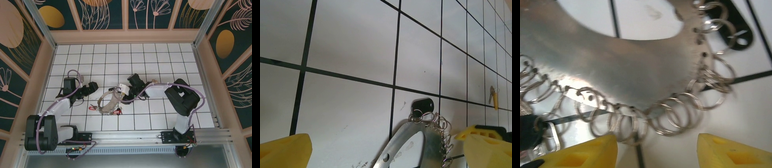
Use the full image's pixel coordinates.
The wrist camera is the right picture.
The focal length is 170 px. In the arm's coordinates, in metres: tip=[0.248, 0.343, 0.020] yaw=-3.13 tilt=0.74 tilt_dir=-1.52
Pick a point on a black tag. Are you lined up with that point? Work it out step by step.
Black tag: pixel (729, 18)
Where the gripper would land if lowered straight down: (658, 142)
Offset right in the image ≈ 0.053 m
Offset up in the image ≈ 0.083 m
Image right, in the arm's axes = (cos(yaw), sin(yaw)) = (cos(-3.13), sin(-3.13)) = (-1.000, -0.012)
Image up, in the arm's axes = (-sin(yaw), cos(yaw)) = (0.012, -1.000)
Move = offset right · image right + offset up · image up = 0.053 · (-1.000, -0.012) + 0.083 · (0.012, -1.000) = (-0.052, -0.084) m
Target = tip + move = (0.248, 0.343) + (-0.052, -0.084) = (0.196, 0.259) m
Length of the move = √((-0.052)² + (-0.084)²) = 0.099 m
Lined up (within 0.02 m)? 0.099 ≥ 0.02, so no
